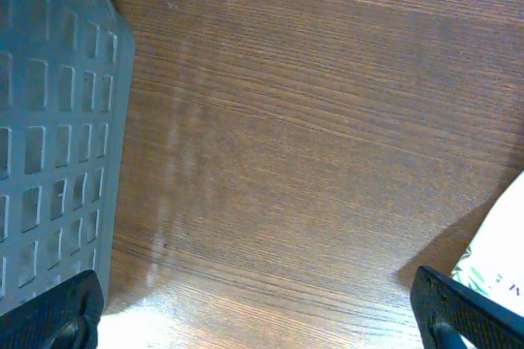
Please say if the white tube is on the left or right of the tool.
right

Would moving the gripper 3 inches in its pointing direction leave it still before the white tube? (Y/N)
Y

